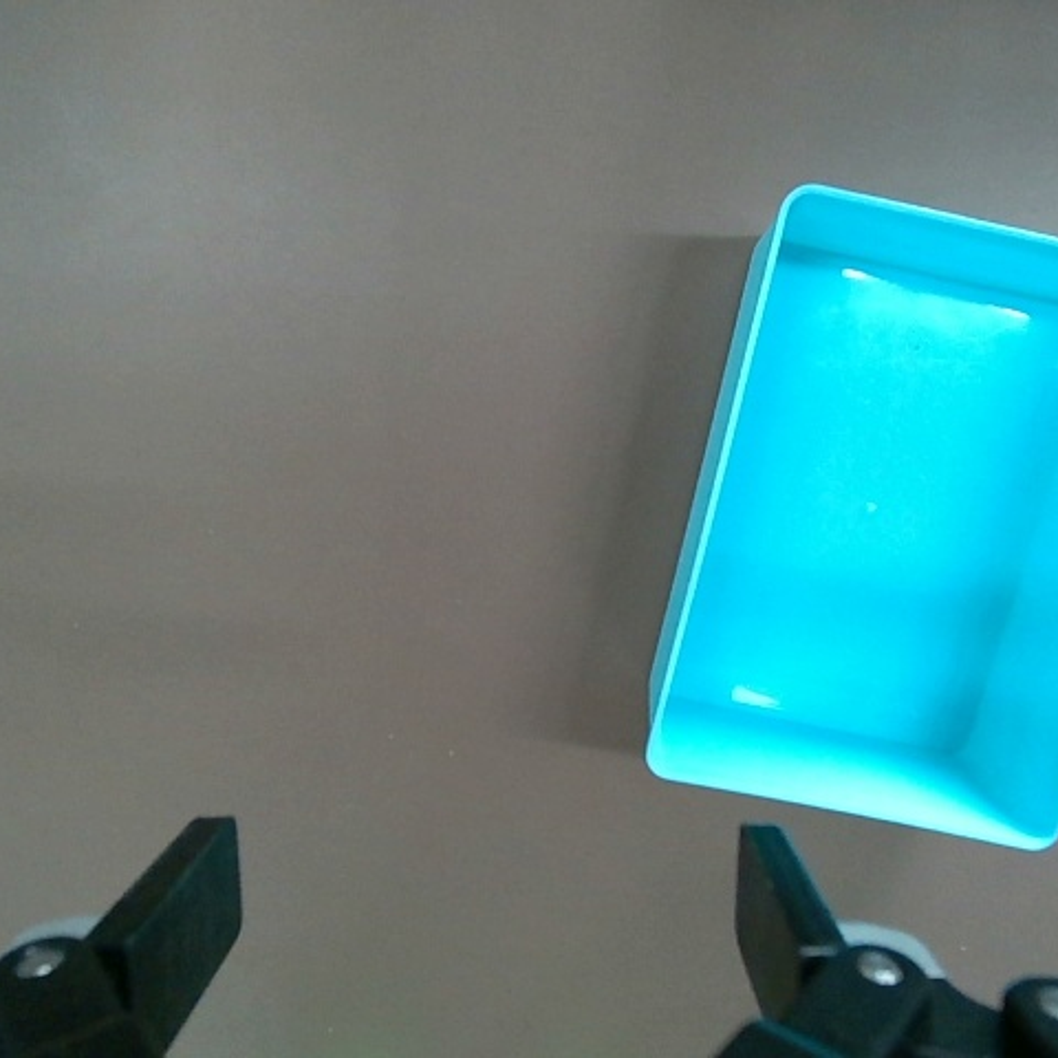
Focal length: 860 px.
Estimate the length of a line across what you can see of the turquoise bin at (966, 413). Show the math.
Actual span ≈ 31.9 cm
Opposite edges: (872, 816), (1013, 231)
Span in pixels = √((1013 − 872)² + (816 − 231)²) = 602 px
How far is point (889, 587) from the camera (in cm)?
55.6
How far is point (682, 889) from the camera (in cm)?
60.2
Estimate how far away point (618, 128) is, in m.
0.50
